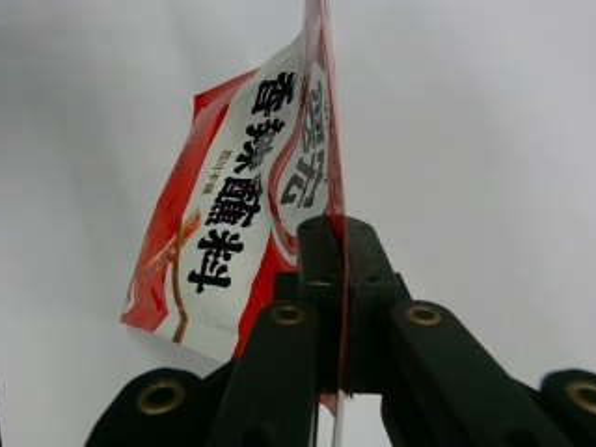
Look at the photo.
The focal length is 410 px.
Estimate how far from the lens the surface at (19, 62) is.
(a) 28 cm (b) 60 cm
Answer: a
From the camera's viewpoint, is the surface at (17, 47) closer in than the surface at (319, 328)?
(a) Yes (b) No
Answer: b
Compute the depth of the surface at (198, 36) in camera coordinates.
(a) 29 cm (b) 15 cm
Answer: a
